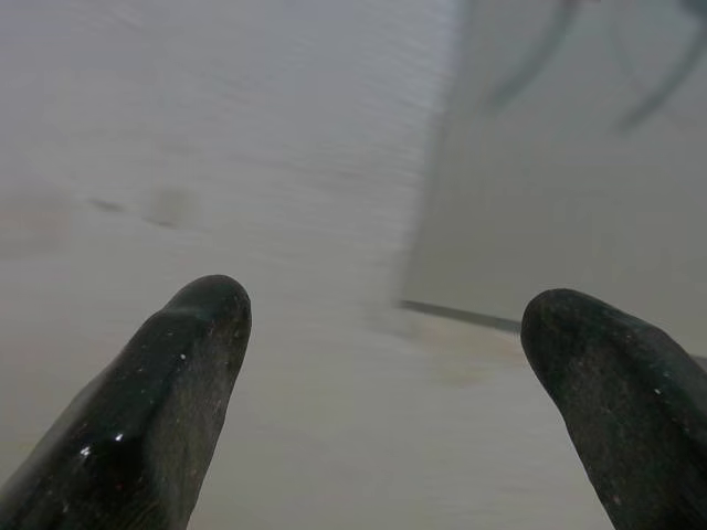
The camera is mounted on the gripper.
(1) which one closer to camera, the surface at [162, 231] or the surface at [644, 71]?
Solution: The nearer one is the surface at [644, 71].
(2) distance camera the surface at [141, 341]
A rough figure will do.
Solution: It's roughly 7 cm from the lens.
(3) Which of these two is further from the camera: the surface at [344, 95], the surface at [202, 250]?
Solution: The surface at [202, 250].
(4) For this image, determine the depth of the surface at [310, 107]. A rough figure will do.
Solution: 24 cm, roughly.
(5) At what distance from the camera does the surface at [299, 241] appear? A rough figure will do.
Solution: Roughly 27 cm.
